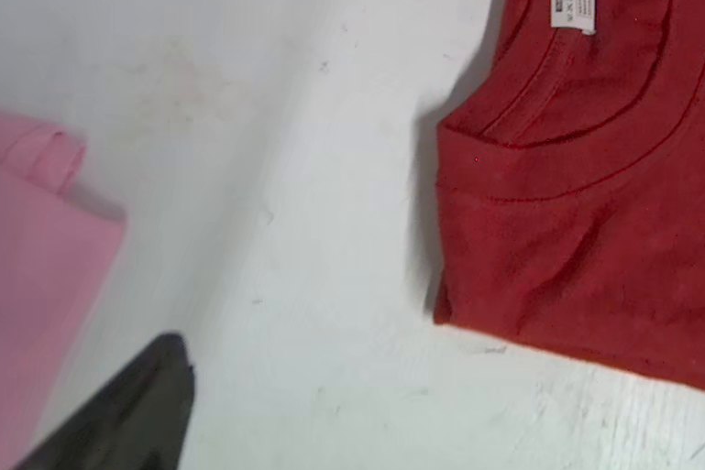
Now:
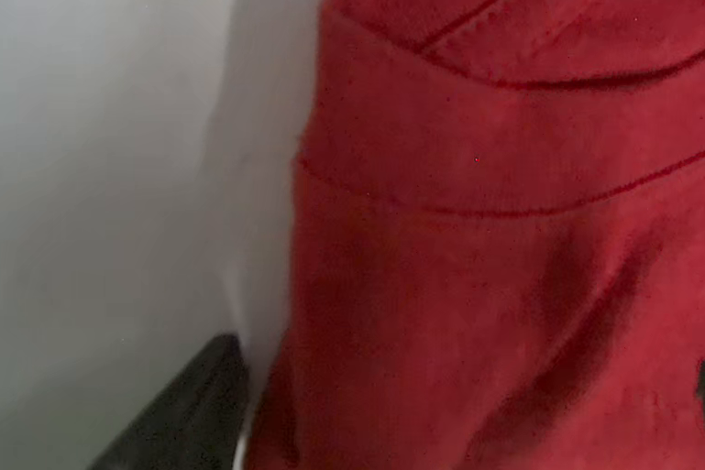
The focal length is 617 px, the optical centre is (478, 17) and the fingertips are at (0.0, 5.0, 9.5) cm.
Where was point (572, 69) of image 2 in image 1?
[545, 135]
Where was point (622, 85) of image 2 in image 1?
[570, 139]
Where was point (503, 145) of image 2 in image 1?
[517, 171]
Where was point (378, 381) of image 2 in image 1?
[479, 274]
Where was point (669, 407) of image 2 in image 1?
[632, 298]
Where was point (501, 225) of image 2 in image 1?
[523, 205]
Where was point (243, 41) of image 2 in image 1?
[418, 142]
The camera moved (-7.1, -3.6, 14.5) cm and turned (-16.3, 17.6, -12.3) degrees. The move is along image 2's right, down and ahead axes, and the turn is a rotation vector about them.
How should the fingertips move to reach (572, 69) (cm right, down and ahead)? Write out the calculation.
Match in image 1: (545, 135)
Lens distortion: small
Without the rotation = (545, 135) rotated by (16.3, -17.6, 12.3) degrees = (346, -51)
Shift in x = 346 − 572 = -226 px
Pixels from centre = 346 − 478 = -132 px
Depth = (focal length × move right − pixels from centre × move ahead) ÷ shift = (617 × (-7.1) − (-132) × 14.5) ÷ (-226) = (-4380.7 − (-1914)) ÷ (-226) = -2466.7 ÷ (-226) = 10.9 cm
Right of the camera = (x − centre x) × depth ÷ focal length = (572 − 478) × 10.9 ÷ 617 = 1.7 cm
Down from the camera = (y − centre y) × depth ÷ focal length = (69 − 17) × 10.9 ÷ 617 = 0.9 cm
From the fingertips = (right, down, depth) − fingertips = (1.7, 0.9, 10.9) − (0.0, 5.0, 9.5) = (1.7, -4.1, 1.4) cm
Between the fingers? no
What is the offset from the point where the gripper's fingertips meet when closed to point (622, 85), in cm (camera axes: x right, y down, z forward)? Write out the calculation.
Match in image 1: (570, 139)
Lens distortion: small
Without the rotation = (570, 139) rotated by (16.3, -17.6, 12.3) degrees = (370, -42)
Shift in x = 370 − 622 = -252 px
Pixels from centre = 370 − 478 = -108 px
Depth = (focal length × move right − pixels from centre × move ahead) ÷ shift = (617 × (-7.1) − (-108) × 14.5) ÷ (-252) = (-4380.7 − (-1566)) ÷ (-252) = -2814.7 ÷ (-252) = 11.2 cm
Right of the camera = (x − centre x) × depth ÷ focal length = (622 − 478) × 11.2 ÷ 617 = 2.6 cm
Down from the camera = (y − centre y) × depth ÷ focal length = (85 − 17) × 11.2 ÷ 617 = 1.2 cm
From the fingertips = (right, down, depth) − fingertips = (2.6, 1.2, 11.2) − (0.0, 5.0, 9.5) = (2.6, -3.8, 1.7) cm
Between the fingers? no
